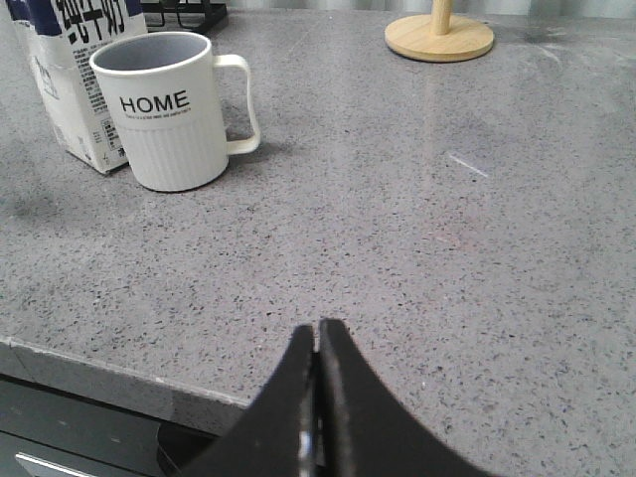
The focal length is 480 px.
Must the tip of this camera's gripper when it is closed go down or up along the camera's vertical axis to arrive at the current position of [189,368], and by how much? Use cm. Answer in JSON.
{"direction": "down", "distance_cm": 3.8}

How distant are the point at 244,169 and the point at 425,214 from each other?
147 mm

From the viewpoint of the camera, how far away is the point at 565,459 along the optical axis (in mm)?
199

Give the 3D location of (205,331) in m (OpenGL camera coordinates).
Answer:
(-0.062, -0.055, -0.260)

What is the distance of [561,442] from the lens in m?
0.205

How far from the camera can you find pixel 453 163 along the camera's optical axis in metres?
0.374

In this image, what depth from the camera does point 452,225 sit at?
31.8 centimetres

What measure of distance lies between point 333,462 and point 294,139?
1.155ft

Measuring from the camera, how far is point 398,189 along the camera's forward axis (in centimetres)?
35.3

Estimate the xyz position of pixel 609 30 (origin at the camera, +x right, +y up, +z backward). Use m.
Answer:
(0.338, 0.233, -0.576)

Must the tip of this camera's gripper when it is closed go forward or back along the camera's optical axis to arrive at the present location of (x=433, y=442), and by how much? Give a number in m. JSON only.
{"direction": "back", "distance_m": 0.050}

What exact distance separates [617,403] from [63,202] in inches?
14.42

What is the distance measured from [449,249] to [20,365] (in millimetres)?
254

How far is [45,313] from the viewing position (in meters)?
0.277

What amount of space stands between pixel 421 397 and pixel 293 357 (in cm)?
14.8

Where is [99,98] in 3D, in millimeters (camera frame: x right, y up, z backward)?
(-160, 93, -353)

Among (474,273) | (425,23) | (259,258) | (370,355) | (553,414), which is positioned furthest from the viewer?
(425,23)

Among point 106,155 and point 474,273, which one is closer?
point 474,273

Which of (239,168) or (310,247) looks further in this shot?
(239,168)

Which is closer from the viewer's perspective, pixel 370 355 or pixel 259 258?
pixel 370 355

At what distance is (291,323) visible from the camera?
26.2 cm

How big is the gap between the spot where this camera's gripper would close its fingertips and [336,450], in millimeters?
48

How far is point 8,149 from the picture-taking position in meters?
0.432

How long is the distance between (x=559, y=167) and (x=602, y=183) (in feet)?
0.101

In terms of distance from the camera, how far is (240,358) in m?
0.247

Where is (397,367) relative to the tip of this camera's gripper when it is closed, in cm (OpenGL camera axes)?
(3.6, -3.6, -12.0)

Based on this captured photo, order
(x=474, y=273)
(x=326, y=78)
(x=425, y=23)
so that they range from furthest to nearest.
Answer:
(x=425, y=23)
(x=326, y=78)
(x=474, y=273)
